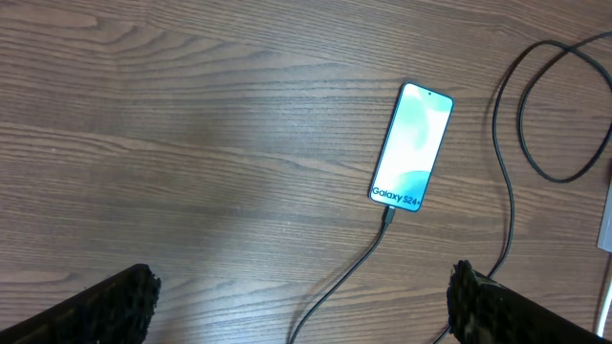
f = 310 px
how far forward along the gripper's axis is the phone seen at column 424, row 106 relative to the finger tips
(Unit: centimeters)
approx. 32 cm
How far do I shift left or right to line up with the phone (centimeters)?
right: 15 cm
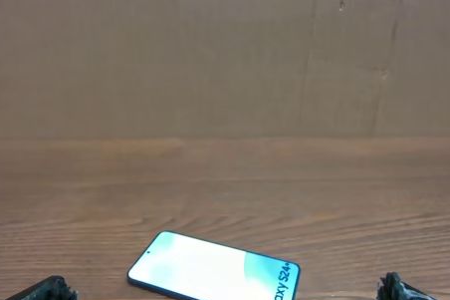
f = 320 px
how far forward along the gripper's axis is the phone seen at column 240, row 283 relative to the finger tips
(Unit: centimeters)
approx. 16 cm
How far do I shift left or right to line up with the phone (centimeters)?
right: 1 cm
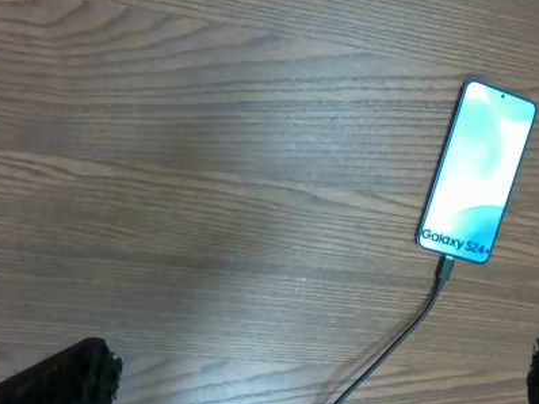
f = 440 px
how far forward along the gripper's axis is the phone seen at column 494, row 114 relative to the finger tips
(Unit: centimeters)
approx. 32 cm
How far do I shift left or right to line up with the phone (centimeters)?
right: 15 cm
